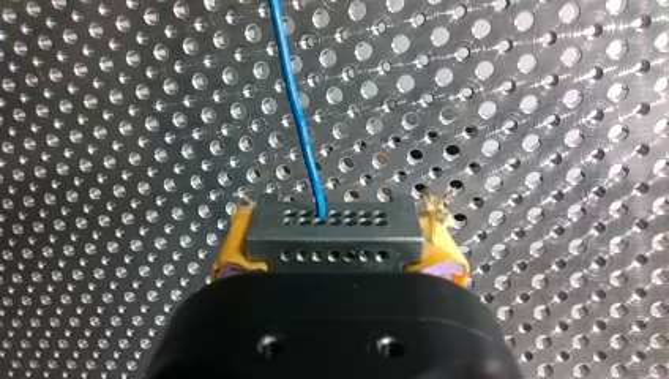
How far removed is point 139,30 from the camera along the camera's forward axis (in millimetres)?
281

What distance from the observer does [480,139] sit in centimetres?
25.3

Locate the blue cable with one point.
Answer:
(297,111)

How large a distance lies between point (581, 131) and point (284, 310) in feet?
0.704

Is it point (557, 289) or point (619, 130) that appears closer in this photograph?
point (619, 130)

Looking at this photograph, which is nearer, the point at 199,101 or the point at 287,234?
the point at 287,234

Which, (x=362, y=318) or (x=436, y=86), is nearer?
(x=362, y=318)

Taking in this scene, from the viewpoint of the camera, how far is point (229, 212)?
12.10 inches

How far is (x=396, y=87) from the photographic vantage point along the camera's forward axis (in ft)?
0.836

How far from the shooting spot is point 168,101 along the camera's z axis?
29.2cm

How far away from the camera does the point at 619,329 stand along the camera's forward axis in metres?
0.268

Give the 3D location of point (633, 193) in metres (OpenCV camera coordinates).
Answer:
(0.154, -0.001, 0.243)

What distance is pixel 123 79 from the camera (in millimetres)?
298

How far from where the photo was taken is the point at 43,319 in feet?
1.262

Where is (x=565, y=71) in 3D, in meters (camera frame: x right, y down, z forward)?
(0.114, -0.060, 0.232)

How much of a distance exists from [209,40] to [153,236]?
141mm
